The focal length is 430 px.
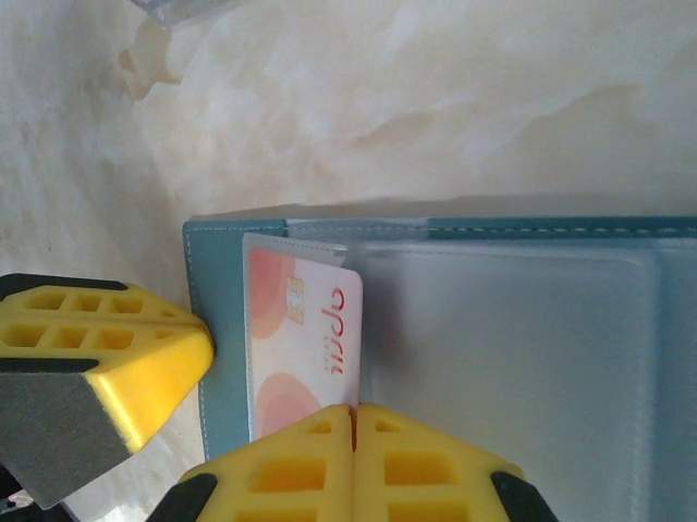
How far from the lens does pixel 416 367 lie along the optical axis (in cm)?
10.0

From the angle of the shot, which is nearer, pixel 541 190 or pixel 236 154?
pixel 541 190

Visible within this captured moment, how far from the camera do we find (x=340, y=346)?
0.096 metres

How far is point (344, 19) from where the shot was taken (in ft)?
0.334

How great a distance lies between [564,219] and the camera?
0.078 m

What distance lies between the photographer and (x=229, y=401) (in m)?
0.152

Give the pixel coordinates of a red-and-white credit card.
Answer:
(300,337)

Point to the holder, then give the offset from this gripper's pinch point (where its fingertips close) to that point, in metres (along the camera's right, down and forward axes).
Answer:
(523, 359), offset (0.034, -0.017, -0.009)

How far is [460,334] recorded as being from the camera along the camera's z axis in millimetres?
92

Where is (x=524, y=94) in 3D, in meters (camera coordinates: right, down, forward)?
(0.033, -0.032, 0.080)

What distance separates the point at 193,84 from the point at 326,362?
104 mm

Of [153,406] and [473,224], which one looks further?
[153,406]

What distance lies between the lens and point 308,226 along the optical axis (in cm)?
11.9

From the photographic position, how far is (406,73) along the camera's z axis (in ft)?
0.308

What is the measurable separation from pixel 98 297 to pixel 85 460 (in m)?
0.052

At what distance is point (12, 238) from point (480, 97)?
1.114ft

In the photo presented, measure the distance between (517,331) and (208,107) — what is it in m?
0.116

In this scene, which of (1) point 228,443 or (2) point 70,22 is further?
(2) point 70,22

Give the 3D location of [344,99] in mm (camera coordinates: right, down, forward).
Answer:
(-1, -41, 105)
